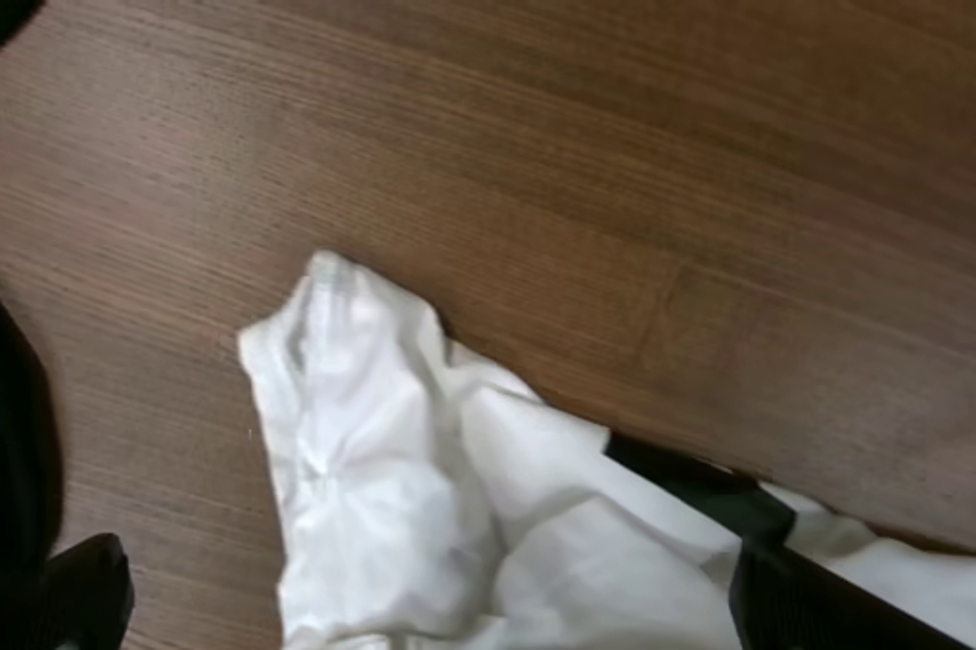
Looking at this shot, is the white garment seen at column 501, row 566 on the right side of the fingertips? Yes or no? yes
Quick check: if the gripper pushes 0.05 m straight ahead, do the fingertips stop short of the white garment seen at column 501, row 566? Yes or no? yes
